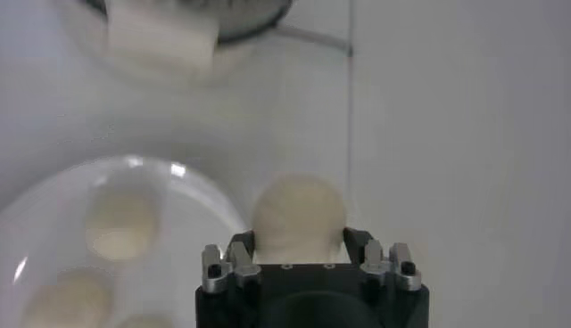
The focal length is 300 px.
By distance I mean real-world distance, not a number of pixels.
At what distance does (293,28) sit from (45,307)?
526 mm

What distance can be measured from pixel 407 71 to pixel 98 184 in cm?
60.0

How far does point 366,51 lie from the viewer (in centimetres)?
58.9

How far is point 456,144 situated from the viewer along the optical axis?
2.258ft

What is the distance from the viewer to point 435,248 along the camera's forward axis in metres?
0.635

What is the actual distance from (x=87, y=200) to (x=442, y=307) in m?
0.691

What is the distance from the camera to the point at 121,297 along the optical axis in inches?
14.56

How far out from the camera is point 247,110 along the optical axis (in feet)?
1.540

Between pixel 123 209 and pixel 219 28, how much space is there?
0.257 metres

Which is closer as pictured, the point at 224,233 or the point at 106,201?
the point at 106,201

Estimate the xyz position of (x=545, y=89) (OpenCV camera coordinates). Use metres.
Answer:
(0.785, -0.238, 0.897)

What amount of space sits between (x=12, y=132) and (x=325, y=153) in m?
0.429

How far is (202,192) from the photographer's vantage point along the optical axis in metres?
0.409

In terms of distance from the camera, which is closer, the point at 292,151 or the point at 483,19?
the point at 292,151

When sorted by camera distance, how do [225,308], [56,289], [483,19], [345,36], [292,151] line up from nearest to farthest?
1. [225,308]
2. [56,289]
3. [292,151]
4. [345,36]
5. [483,19]

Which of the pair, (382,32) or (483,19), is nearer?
(382,32)

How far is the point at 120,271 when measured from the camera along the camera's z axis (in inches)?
14.63

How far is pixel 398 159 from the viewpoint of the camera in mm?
604

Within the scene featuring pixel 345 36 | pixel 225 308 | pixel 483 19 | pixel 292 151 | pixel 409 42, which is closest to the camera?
pixel 225 308

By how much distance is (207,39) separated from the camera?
250mm

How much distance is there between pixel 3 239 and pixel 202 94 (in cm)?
28.6

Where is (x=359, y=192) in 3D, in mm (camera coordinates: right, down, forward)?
(132, 46, 550)

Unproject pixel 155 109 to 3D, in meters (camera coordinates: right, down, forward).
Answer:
(-0.185, -0.081, 0.409)
